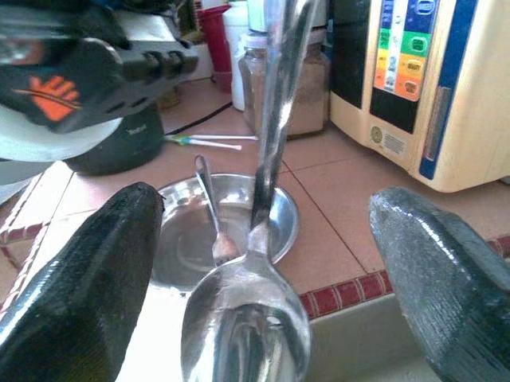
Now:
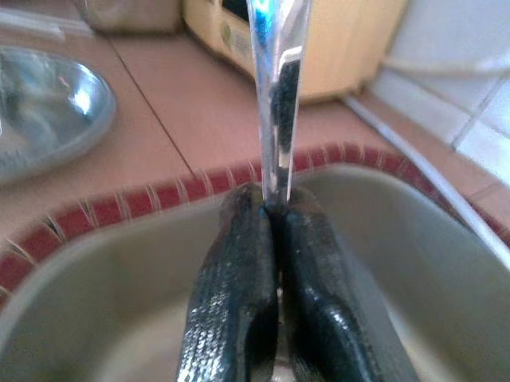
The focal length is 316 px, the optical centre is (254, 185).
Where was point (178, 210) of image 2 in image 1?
[358, 307]
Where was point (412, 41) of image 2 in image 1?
out of view
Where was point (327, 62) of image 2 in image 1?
[488, 155]
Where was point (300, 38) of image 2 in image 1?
moved
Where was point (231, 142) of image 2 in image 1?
hidden
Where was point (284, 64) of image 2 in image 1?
moved
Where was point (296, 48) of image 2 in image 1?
moved
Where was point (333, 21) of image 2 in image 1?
[492, 121]
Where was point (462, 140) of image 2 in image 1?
out of view
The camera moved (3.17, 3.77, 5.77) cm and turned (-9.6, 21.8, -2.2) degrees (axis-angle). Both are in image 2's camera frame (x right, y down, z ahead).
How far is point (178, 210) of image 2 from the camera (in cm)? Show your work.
Match in image 1: (358, 307)
Lens distortion: small
Without the rotation = (358, 307) rotated by (9.6, -21.8, 2.2) degrees = (229, 246)
Shift in x = 229 - 178 = 51 px
Pixels from centre = 229 - 254 = -25 px
Depth = (focal length * move right - pixels from centre * move ahead) / shift = (316 * 3.17 - (-25) * 5.77) / 51 = (1001.72 - (-144.25)) / 51 = 1145.97 / 51 = 22.5 cm
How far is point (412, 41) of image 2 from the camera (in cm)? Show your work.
Match in image 1: out of view, so can't triangulate
Depth by eye ≈ 34.2 cm
